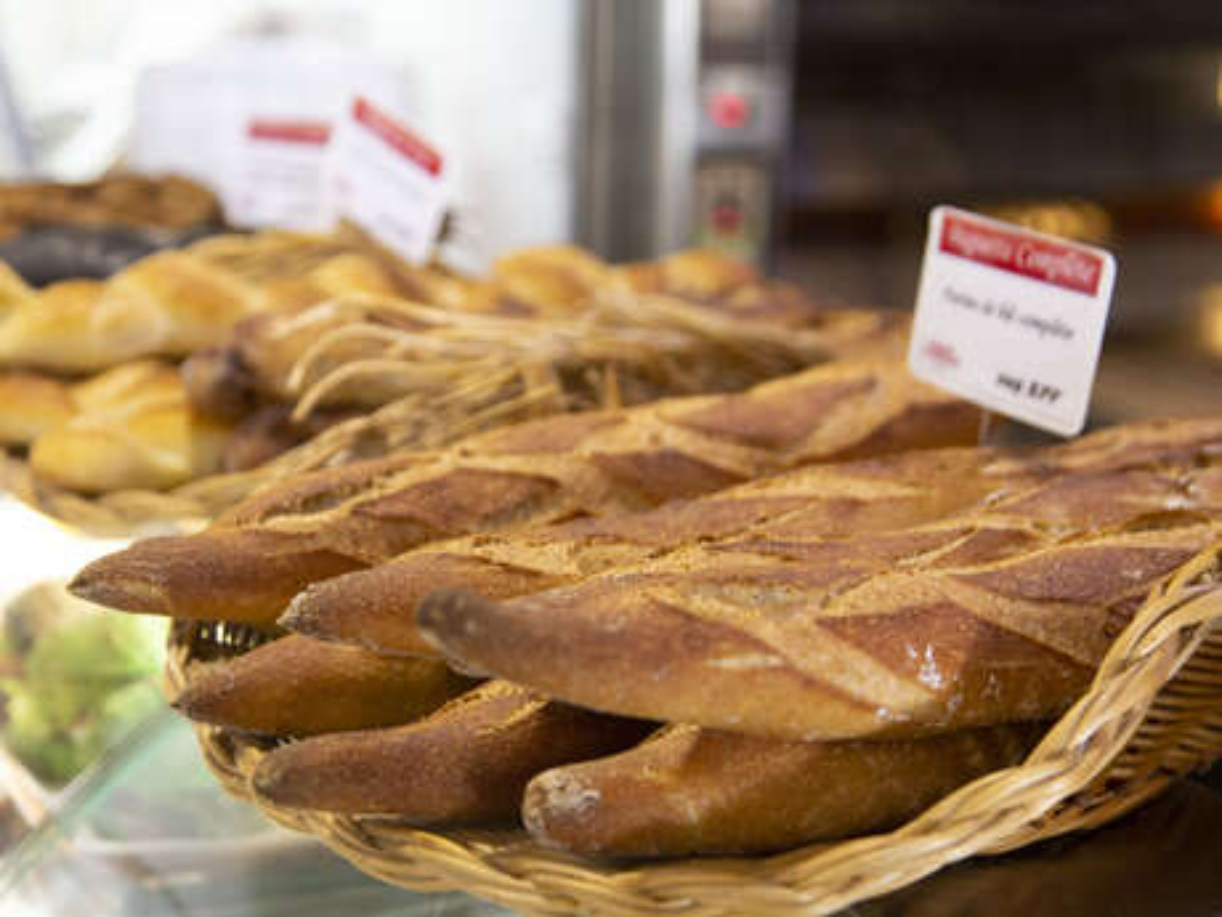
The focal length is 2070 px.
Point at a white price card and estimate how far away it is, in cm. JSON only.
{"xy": [1010, 317], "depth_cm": 82.2}
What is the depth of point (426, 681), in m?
0.724
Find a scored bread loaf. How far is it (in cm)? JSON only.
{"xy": [527, 482], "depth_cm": 80.4}
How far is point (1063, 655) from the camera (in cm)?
67.0
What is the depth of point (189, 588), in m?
0.741
